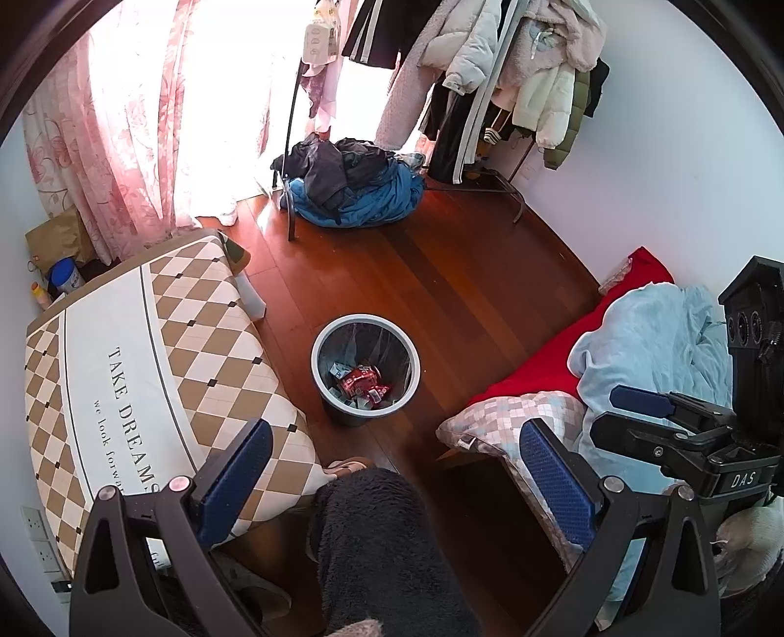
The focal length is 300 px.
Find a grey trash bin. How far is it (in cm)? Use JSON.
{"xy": [365, 319], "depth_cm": 71.8}
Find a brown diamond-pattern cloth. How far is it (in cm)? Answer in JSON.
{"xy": [147, 353], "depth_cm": 37.7}
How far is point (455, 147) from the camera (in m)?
1.02
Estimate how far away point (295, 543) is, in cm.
63.0
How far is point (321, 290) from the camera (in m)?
1.05
